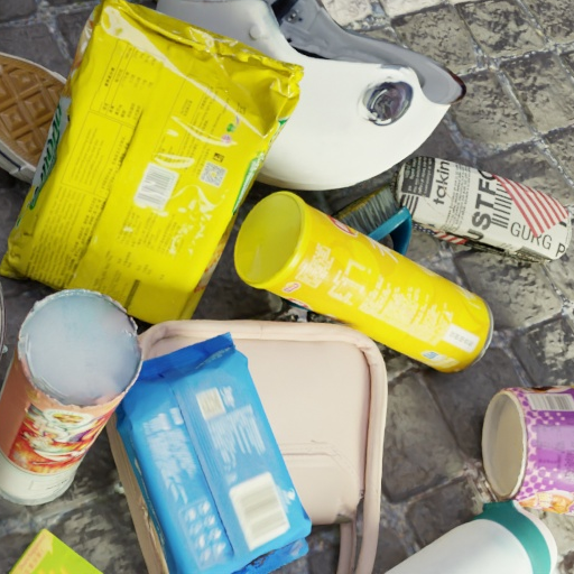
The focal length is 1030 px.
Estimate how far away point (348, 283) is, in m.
0.735
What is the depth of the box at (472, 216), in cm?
89.5
